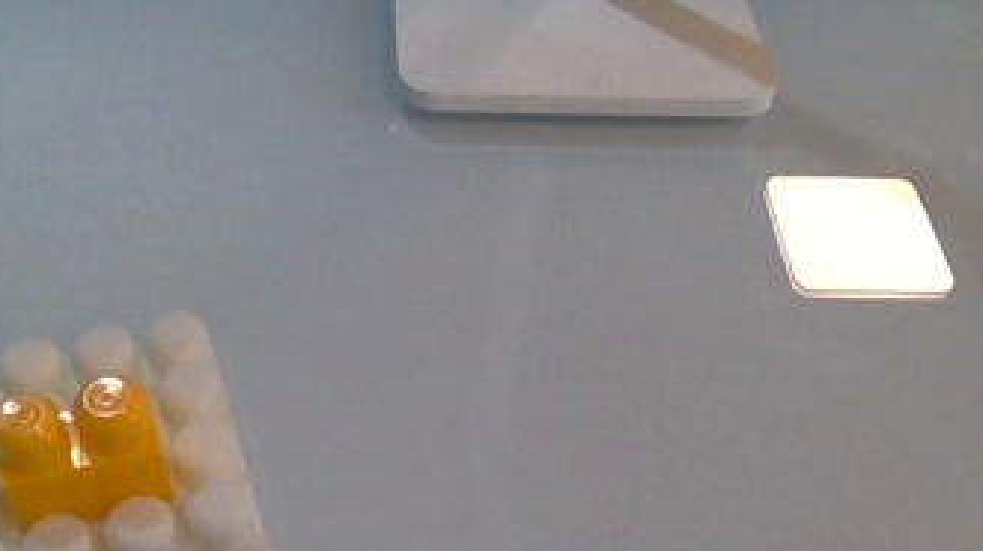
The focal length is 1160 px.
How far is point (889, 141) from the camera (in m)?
0.678
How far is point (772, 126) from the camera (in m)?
0.675
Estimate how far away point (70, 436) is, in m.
0.443
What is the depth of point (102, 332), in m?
0.523
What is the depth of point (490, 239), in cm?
95.4
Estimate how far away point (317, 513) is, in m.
0.490
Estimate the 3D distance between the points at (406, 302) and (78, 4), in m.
0.411
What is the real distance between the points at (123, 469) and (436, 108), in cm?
33.1
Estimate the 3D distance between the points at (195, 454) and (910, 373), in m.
0.381
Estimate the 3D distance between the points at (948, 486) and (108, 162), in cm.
46.1
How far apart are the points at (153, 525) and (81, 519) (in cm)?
2.9
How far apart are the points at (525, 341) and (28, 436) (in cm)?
57.7
